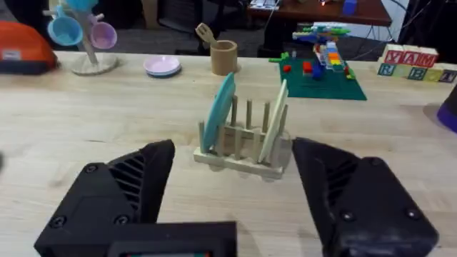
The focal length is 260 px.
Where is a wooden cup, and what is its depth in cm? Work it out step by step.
Position in the image: (224, 54)
Edge pixels: (211, 57), (236, 57)
Size in the image = 236 − 211 = 25 px
Actual size ≈ 5.5 cm
Depth = focal length × actual size ÷ size in the image = 260 × 5.5 ÷ 25 = 57.2 cm
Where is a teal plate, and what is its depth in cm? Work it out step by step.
Position in the image: (219, 111)
Edge pixels: (203, 151), (233, 75)
Size in the image = √((233 − 203)² + (151 − 75)²) = 82 px
Actual size ≈ 10.7 cm
Depth = focal length × actual size ÷ size in the image = 260 × 10.7 ÷ 82 = 33.9 cm
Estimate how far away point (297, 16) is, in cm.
125.0
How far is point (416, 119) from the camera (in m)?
0.458
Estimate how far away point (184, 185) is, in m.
0.347
